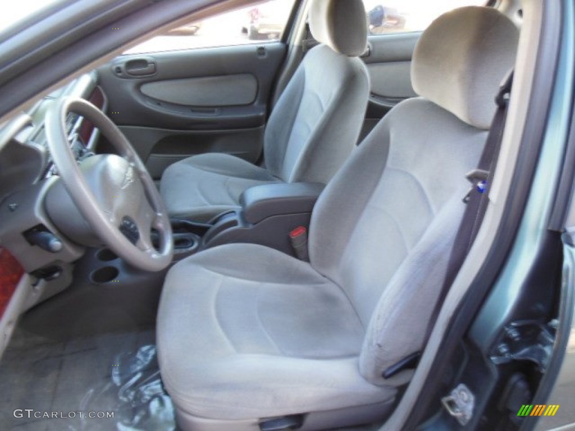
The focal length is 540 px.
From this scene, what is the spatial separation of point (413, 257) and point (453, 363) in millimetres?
227

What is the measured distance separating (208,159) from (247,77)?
0.56 m

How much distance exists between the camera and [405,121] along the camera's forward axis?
1352 mm

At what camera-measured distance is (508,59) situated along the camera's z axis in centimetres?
101

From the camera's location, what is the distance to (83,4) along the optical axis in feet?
2.31

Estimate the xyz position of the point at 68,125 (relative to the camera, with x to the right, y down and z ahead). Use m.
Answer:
(-0.70, -0.29, 1.73)

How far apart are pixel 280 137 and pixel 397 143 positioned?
95cm

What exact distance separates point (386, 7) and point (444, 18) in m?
1.72

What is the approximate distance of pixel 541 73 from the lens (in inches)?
34.1

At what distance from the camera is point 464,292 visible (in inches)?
40.3

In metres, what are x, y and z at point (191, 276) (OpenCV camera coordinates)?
(-0.26, 0.17, 1.49)

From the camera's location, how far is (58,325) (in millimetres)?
1647

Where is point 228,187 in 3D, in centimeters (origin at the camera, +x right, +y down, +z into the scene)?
(-24, -11, 215)

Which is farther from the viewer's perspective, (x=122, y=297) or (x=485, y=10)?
(x=122, y=297)

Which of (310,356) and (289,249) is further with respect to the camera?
(289,249)

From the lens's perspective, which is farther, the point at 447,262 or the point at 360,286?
the point at 360,286

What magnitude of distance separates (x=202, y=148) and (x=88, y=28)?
204cm

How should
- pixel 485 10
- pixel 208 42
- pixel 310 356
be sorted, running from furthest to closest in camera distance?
pixel 208 42 → pixel 310 356 → pixel 485 10

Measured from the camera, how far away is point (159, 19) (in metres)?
0.75

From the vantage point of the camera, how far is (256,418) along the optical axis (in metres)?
1.18

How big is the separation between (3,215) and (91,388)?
2.00ft

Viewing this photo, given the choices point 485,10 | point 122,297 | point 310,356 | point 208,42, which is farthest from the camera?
point 208,42

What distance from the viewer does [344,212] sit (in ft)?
4.93
